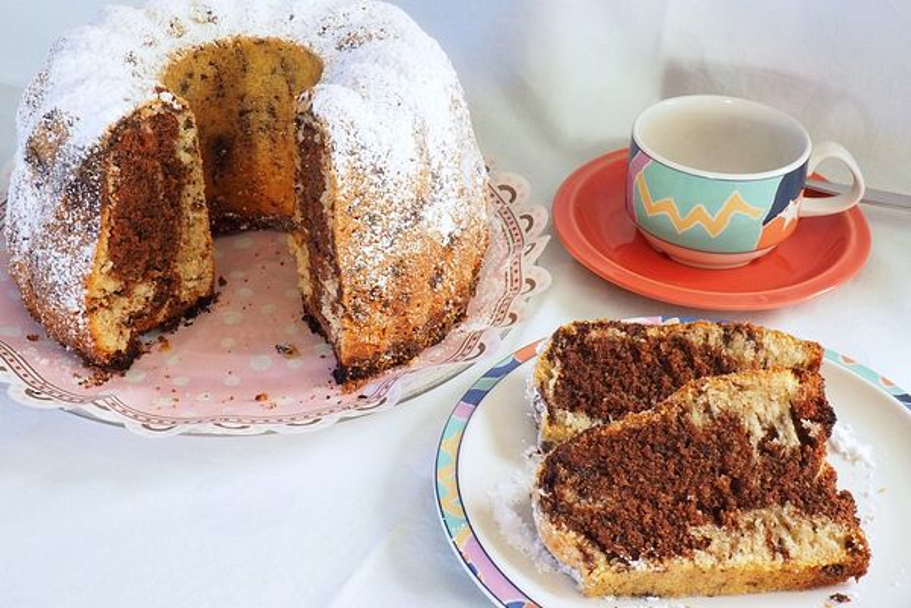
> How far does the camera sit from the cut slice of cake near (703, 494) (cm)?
63.8 cm
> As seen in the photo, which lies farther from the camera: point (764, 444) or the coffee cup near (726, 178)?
the coffee cup near (726, 178)
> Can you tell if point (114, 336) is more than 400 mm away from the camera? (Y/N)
Y
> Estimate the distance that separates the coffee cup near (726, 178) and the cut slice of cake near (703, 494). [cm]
17.3 cm
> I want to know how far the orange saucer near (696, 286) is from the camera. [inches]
30.5 in
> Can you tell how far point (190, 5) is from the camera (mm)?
790 mm
